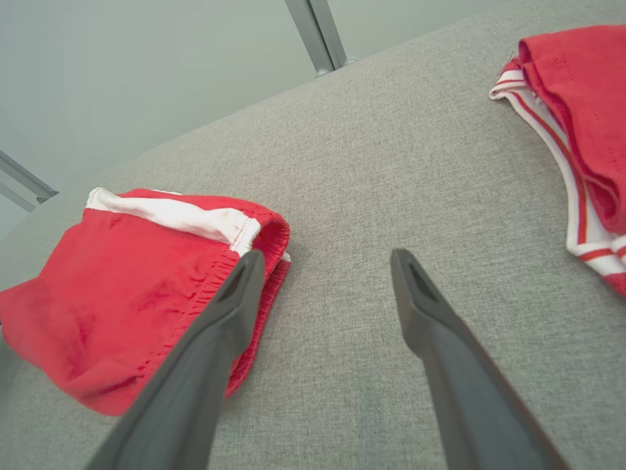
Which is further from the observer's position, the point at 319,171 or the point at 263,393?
the point at 319,171

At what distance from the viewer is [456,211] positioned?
185mm

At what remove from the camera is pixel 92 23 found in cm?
66.1

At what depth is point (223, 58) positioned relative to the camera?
70.8 cm

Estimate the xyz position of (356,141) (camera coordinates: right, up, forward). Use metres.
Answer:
(0.035, 0.076, 0.258)

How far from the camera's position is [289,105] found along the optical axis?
36.5cm

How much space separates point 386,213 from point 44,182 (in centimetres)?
128.0

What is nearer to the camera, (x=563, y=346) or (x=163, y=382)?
(x=163, y=382)

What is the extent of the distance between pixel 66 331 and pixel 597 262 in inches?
11.36

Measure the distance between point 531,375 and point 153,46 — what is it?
0.86 meters

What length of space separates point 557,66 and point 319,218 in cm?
16.4

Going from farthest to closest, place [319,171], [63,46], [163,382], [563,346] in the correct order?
[63,46], [319,171], [563,346], [163,382]

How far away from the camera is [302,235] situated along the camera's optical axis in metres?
0.22

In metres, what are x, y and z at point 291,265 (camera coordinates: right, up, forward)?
(-0.014, -0.020, 0.211)

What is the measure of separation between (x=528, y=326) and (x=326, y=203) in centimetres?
14.0

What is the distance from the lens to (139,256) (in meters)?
0.22

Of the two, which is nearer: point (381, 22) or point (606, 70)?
point (606, 70)

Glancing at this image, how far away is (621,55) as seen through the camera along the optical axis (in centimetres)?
16.3

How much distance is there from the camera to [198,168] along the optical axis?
349 mm

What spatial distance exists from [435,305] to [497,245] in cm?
10.5

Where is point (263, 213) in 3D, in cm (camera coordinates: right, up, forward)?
(-3.0, 1.3, 19.5)

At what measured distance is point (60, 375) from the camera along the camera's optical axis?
172mm

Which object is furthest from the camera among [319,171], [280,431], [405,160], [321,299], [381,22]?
[381,22]
